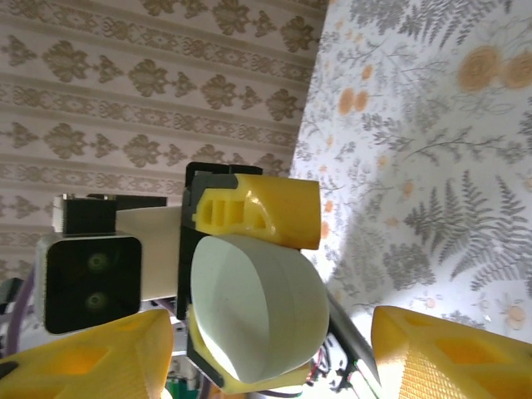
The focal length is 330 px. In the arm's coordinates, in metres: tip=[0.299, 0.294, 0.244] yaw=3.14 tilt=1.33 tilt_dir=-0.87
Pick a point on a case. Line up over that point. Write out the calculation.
Case: pixel (258, 307)
Going straight down, the gripper lands at: (272, 322)
Offset right in the image: about 0.007 m, ignoring height (the point only appears left of the landing spot because of the viewpoint)
Offset up in the image: about 0.004 m
Image right, in the arm's axes = (cos(yaw), sin(yaw)) = (cos(3.14), sin(3.14)) = (-1.000, 0.002)
Image up, in the arm's axes = (-sin(yaw), cos(yaw)) = (-0.002, -1.000)
Move = offset right * image right + offset up * image up = 0.007 * (-1.000, 0.002) + 0.004 * (-0.002, -1.000) = (-0.007, -0.004) m
Goal = tip + move = (0.299, 0.294) + (-0.007, -0.004) = (0.292, 0.290) m
Length of the move = sqrt((-0.007)^2 + (-0.004)^2) = 0.008 m
Already lined up (within 0.02 m)? 0.008 < 0.02, so yes
